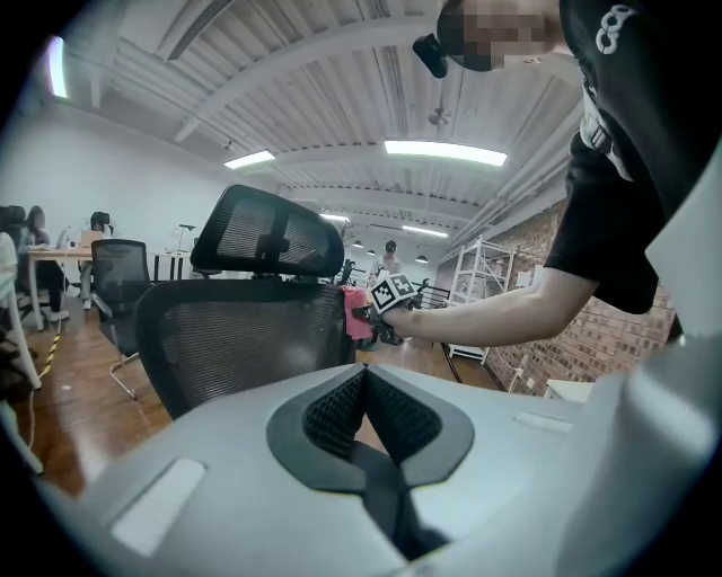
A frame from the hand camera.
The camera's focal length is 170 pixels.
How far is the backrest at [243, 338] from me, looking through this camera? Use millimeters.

I'd estimate 254 millimeters.

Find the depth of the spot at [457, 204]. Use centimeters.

About 309 centimeters.

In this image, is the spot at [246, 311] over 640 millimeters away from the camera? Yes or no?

no

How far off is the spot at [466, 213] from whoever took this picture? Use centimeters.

307 centimeters from the camera.

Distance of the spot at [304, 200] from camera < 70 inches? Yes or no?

no

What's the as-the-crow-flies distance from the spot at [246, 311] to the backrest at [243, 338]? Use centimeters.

I get 5 centimeters.

